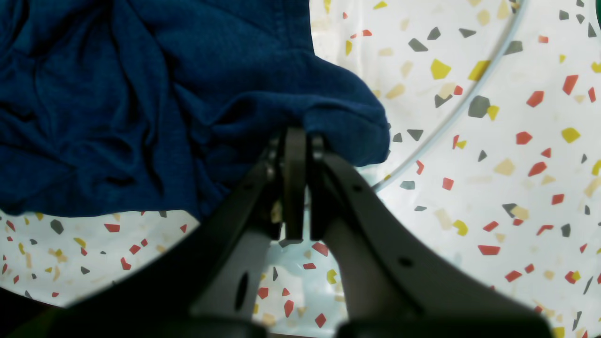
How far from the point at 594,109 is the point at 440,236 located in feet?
0.413

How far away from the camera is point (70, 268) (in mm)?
239

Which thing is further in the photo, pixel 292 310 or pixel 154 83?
pixel 292 310

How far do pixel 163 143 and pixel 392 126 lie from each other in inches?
6.01

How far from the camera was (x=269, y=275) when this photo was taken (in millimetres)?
214

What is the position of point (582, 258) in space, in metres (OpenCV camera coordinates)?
(0.201, 0.064, 0.179)

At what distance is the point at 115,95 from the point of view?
0.552 ft

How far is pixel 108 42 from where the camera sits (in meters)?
0.164

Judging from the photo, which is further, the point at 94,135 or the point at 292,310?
the point at 292,310

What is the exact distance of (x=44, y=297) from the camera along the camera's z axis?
0.814ft

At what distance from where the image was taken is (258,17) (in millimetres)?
149

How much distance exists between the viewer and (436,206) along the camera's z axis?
0.608ft

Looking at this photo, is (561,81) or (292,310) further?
(292,310)

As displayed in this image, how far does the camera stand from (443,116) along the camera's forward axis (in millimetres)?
173

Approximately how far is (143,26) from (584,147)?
0.289 m

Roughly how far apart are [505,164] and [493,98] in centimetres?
4.5

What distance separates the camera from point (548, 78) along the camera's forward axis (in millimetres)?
161

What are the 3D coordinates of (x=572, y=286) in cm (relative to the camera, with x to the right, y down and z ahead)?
(19.8, 8.6, 18.3)

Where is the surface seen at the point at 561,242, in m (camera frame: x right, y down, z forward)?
(0.184, 0.052, 0.179)

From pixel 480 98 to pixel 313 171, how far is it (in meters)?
0.140

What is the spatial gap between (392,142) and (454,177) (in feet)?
0.164
